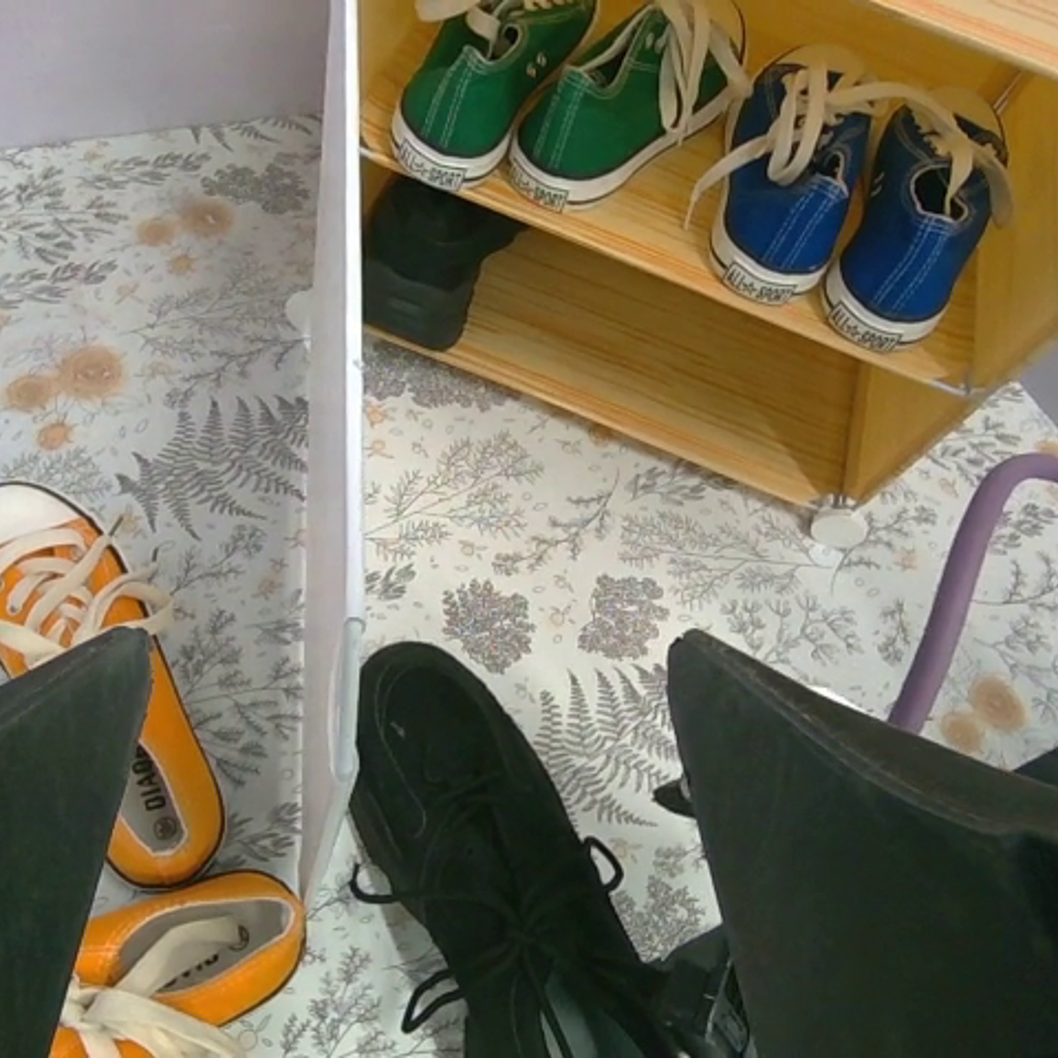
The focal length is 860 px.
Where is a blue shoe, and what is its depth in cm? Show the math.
Location: (942, 155)
Edge pixels: (869, 201), (978, 243)
Size in pixels = sqrt((978 - 869)^2 + (243 - 201)^2) = 117 px
Real size ≈ 6.0 cm
Distance from the camera = focal length * real size / size in pixels = 860 * 6.0 / 117 = 44.1 cm
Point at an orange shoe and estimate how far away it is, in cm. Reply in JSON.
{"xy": [47, 583], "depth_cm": 45.1}
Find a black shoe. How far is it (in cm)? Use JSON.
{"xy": [457, 810], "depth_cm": 40.8}
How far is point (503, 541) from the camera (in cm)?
56.8
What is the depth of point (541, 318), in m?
0.652
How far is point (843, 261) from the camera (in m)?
0.481
